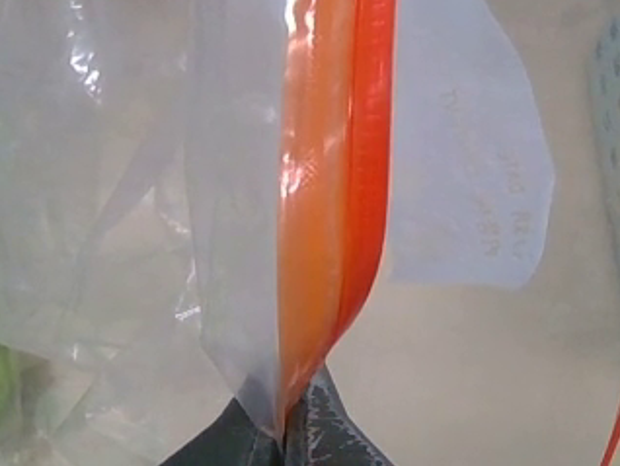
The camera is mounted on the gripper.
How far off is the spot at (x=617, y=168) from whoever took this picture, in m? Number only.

0.40

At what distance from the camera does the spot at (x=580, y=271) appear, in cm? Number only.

41

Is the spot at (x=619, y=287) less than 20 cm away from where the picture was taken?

No.

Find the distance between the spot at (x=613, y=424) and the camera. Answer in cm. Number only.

39

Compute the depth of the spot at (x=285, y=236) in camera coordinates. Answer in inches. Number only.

3

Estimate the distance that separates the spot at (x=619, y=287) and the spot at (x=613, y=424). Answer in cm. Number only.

7

